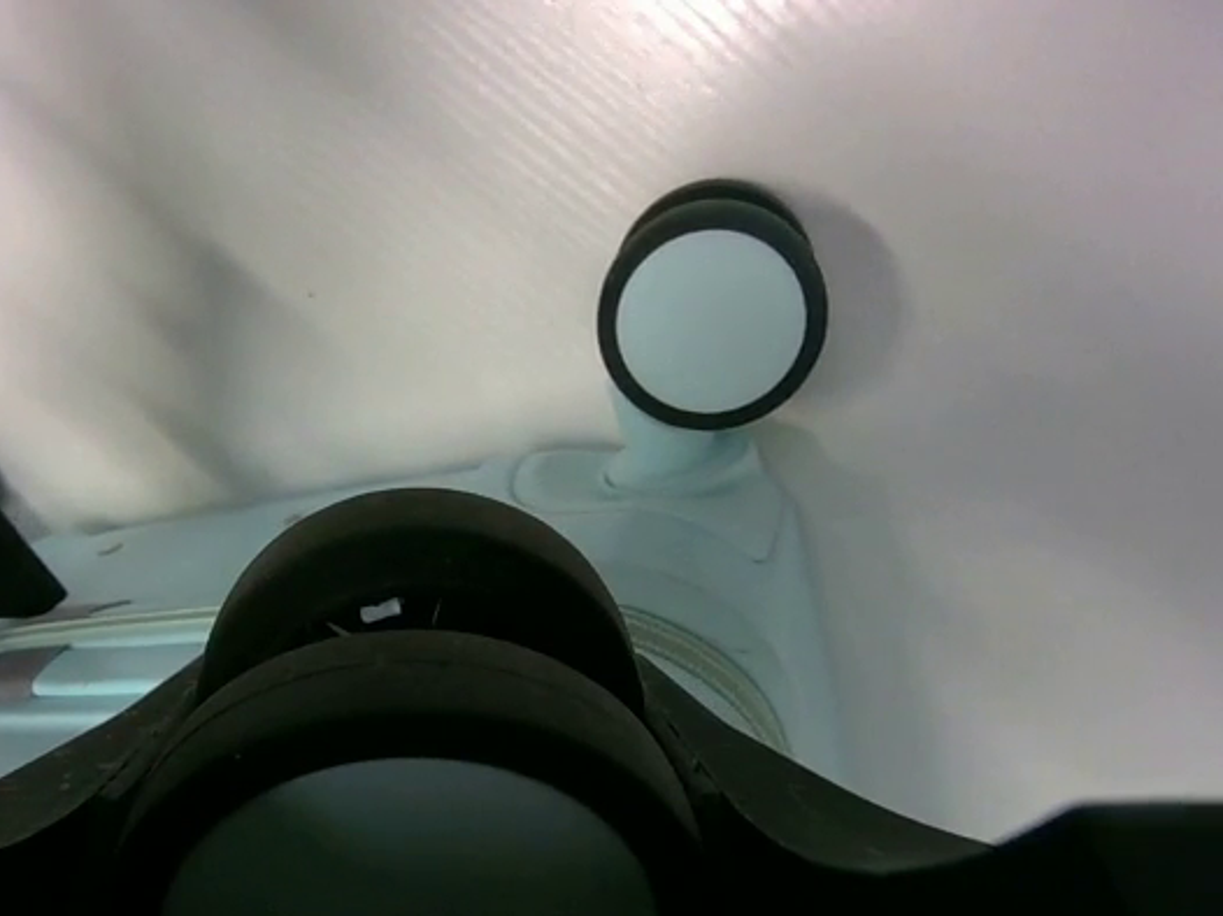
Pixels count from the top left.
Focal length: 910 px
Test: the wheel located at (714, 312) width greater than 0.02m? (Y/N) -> Y.
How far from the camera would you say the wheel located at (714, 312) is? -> 0.217m.
